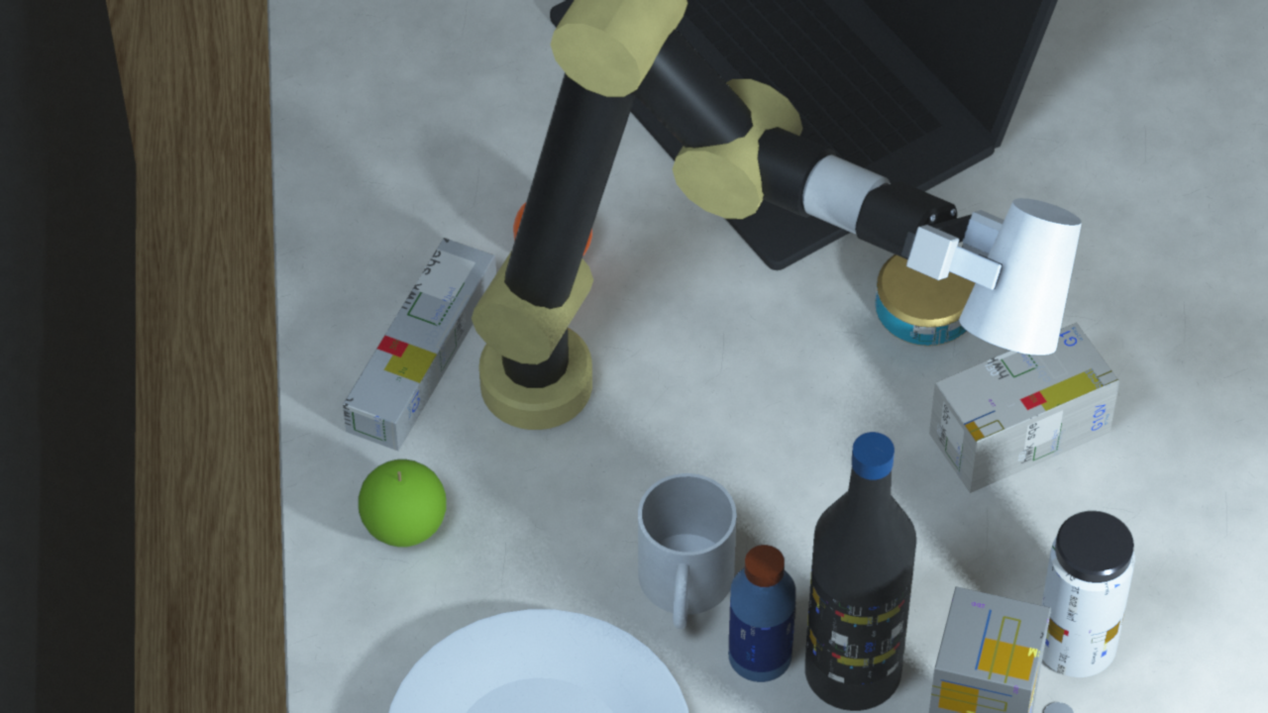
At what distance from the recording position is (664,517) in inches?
109.58

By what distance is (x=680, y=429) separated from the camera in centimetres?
287.7

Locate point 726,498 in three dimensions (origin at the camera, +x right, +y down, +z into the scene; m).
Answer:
(0.072, 0.111, 2.737)

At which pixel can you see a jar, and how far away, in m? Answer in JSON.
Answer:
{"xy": [1087, 592], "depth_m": 2.632}

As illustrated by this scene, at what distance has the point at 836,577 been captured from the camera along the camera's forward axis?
2.578 metres

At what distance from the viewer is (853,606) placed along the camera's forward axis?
8.524 feet

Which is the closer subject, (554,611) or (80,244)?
(554,611)

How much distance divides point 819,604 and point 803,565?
17.2 cm

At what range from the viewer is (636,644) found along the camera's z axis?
2727 mm

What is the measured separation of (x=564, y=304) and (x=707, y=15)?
1.478 feet

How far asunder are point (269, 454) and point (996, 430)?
125.2 cm

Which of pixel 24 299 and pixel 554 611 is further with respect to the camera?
pixel 24 299

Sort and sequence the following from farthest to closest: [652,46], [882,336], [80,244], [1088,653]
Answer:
[80,244], [882,336], [1088,653], [652,46]

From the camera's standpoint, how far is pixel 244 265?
3.988 metres

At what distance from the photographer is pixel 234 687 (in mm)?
3659

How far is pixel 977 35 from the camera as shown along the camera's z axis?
3012 millimetres

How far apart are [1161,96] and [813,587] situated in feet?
2.278

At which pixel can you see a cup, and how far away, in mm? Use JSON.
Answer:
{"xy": [1026, 279], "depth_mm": 2461}

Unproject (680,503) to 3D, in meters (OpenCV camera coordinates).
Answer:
(0.036, 0.116, 2.775)
